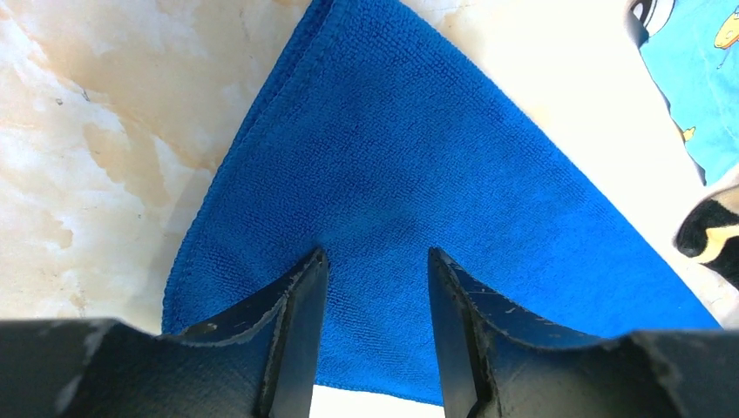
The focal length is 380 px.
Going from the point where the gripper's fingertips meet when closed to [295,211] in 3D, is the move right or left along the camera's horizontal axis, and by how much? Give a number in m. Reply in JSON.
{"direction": "left", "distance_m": 0.029}

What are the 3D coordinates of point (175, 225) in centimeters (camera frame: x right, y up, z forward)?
(-6.7, -0.5, 12.6)

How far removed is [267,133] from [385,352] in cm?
12.4

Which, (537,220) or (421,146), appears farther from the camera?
(537,220)

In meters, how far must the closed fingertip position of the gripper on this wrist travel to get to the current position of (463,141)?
0.059

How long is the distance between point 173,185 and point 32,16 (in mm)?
52

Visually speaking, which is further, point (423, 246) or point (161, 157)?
point (423, 246)

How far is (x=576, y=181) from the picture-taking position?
188mm

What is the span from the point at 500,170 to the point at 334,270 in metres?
0.085

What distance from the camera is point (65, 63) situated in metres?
0.097

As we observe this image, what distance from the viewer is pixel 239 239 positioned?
134 millimetres

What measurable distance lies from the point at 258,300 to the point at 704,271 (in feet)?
1.235

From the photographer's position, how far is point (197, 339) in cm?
6.5

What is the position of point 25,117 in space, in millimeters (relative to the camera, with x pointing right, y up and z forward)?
(-93, 24, 99)

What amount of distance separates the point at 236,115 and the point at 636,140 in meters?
0.206

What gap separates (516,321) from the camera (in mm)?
79

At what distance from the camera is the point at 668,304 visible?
0.930 ft

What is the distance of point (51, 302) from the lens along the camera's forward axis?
4.74 inches

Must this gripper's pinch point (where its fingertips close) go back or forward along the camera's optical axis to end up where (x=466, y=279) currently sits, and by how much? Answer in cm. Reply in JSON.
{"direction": "back", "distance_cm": 3.9}

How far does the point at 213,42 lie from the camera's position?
0.354 ft

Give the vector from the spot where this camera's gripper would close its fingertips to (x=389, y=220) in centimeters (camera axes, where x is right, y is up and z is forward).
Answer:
(0.5, 1.4, 0.6)

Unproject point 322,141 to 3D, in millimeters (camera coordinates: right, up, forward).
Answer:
(-18, 23, 131)

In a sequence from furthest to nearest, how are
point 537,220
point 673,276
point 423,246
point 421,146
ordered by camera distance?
point 673,276 > point 537,220 > point 423,246 > point 421,146

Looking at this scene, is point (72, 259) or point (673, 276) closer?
point (72, 259)

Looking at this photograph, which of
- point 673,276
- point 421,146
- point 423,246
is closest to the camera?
point 421,146

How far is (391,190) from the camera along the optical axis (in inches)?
5.91

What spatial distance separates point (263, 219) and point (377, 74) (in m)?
0.065
